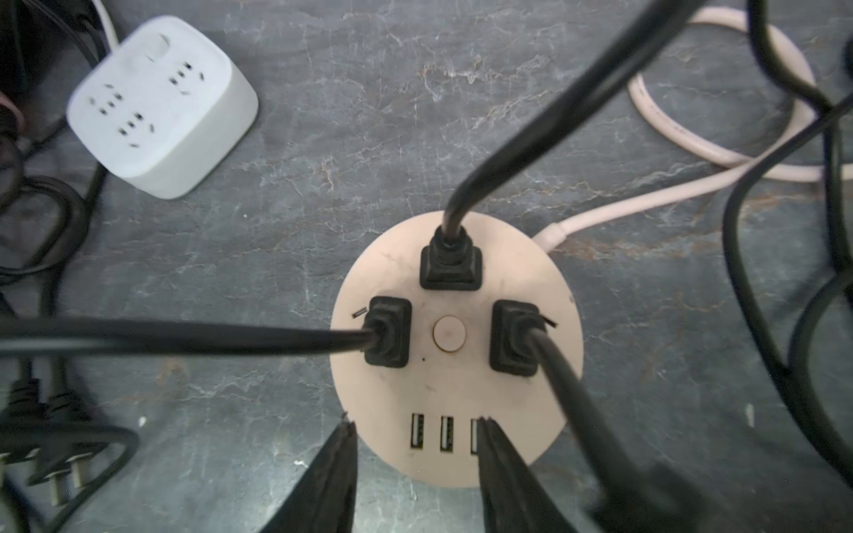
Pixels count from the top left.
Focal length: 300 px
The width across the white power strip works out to 0.10 m.
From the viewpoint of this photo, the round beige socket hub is 0.12 m away.
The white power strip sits 0.18 m from the camera.
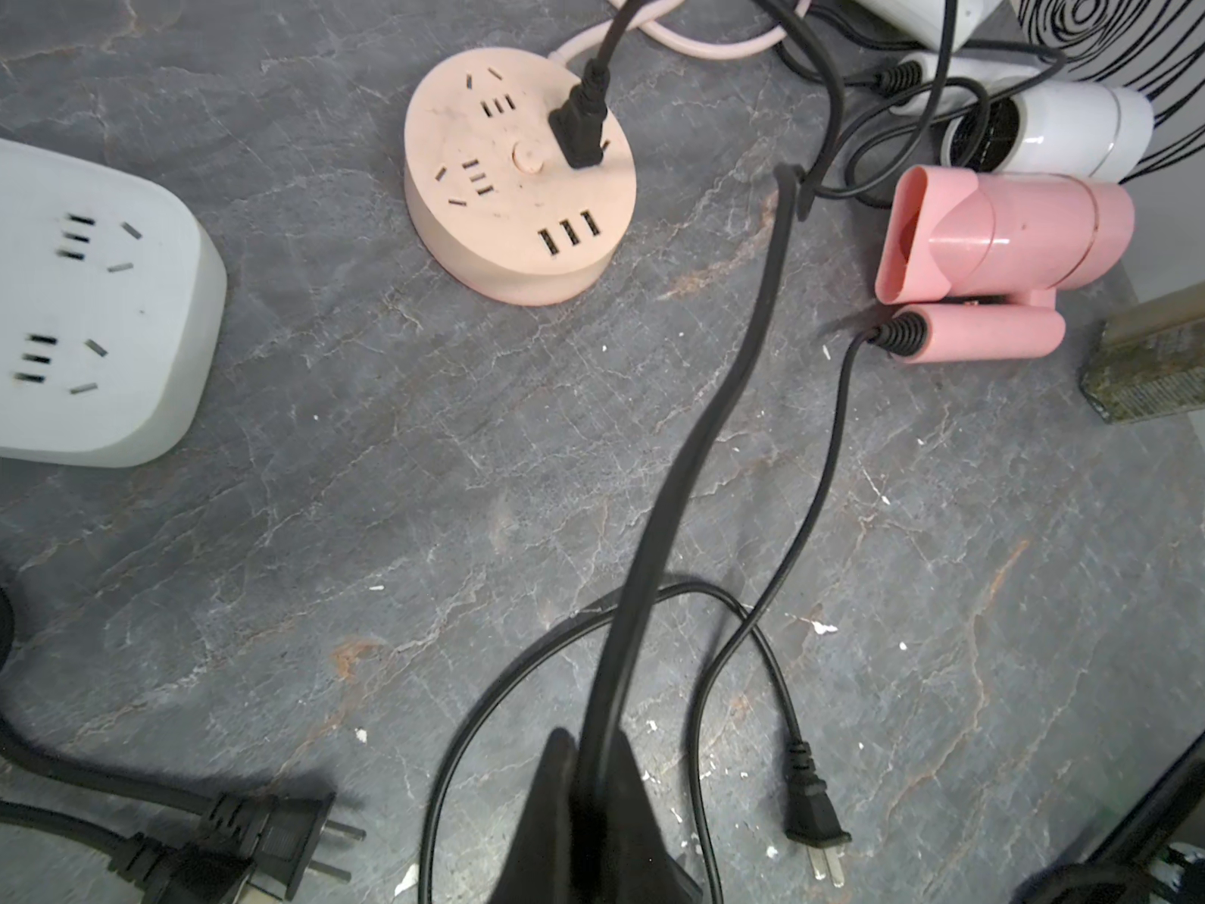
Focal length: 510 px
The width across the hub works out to 0.11 m.
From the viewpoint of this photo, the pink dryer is 0.29 m away.
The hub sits 0.22 m from the camera.
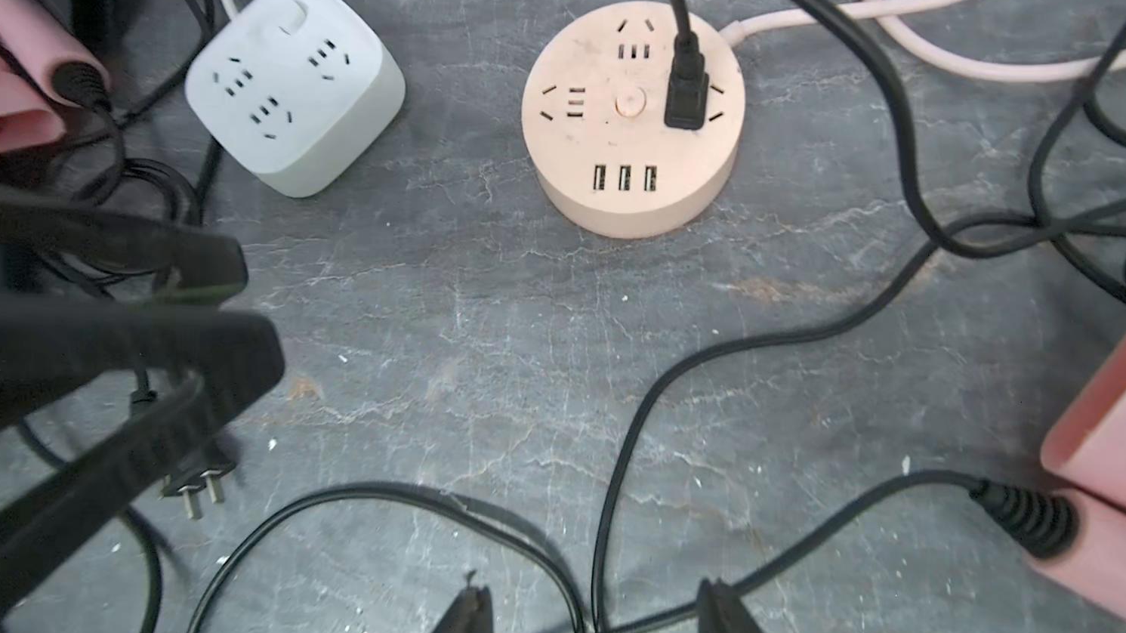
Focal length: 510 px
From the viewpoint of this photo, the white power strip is 0.27 m away.
